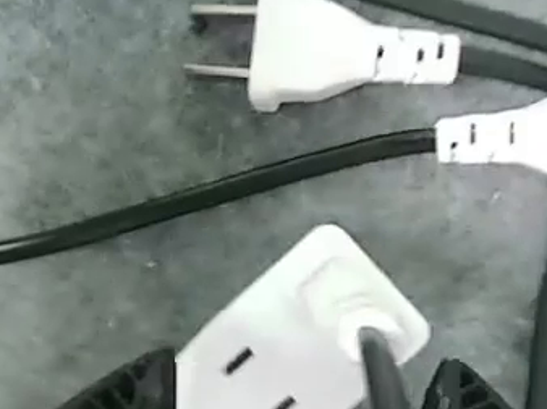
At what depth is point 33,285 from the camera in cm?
15.5

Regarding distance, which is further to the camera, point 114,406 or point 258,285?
point 258,285

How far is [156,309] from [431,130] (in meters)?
0.068

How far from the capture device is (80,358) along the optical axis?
154 millimetres

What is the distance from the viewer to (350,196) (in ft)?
0.502

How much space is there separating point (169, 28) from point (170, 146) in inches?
0.96

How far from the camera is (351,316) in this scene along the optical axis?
0.129 m

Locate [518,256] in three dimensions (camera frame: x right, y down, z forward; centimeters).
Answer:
(5.0, 1.1, 15.2)

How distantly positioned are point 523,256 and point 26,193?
10.5 cm

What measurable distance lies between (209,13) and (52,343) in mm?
78

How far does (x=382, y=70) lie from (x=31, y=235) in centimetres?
8.0

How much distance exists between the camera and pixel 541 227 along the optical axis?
5.97 inches

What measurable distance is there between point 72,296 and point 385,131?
7.5cm

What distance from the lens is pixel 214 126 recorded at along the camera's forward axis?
15.4 centimetres

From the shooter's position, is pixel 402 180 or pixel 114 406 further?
pixel 402 180

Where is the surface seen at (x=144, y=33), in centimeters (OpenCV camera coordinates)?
(-2.7, -3.6, 15.5)

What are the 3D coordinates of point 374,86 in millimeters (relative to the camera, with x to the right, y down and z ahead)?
(21, -24, 153)

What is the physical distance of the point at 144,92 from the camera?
15.5 cm

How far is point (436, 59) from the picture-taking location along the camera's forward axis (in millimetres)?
141

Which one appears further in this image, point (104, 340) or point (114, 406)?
point (104, 340)

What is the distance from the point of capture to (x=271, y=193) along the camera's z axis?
154 mm
